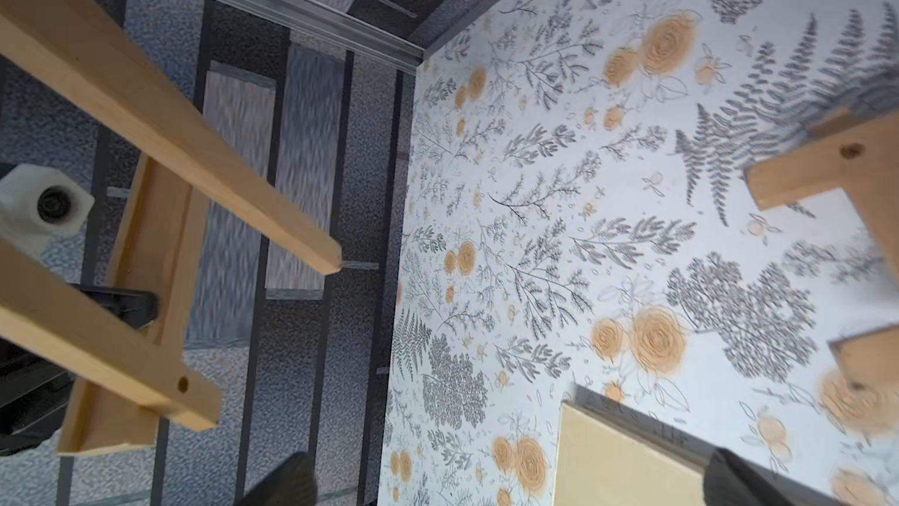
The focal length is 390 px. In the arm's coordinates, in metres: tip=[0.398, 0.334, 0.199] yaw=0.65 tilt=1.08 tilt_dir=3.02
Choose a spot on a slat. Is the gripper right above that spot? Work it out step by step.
Slat: pixel (116, 351)
Going straight down, the gripper lands at: (795, 402)
Offset right in the image ≈ -0.154 m
Offset up in the image ≈ 0.023 m
Image right, in the arm's axes = (cos(yaw), sin(yaw)) = (cos(0.65), sin(0.65)) = (0.796, 0.605)
Image up, in the arm's axes = (-sin(yaw), cos(yaw)) = (-0.605, 0.796)
Move = offset right × image right + offset up × image up = -0.154 × (0.796, 0.605) + 0.023 × (-0.605, 0.796) = (-0.136, -0.075) m
Target = tip + move = (0.398, 0.334) + (-0.136, -0.075) = (0.262, 0.259) m
Distance to move = √((-0.136)² + (-0.075)²) = 0.155 m
Lined up (within 0.02 m)? 0.155 ≥ 0.02, so no
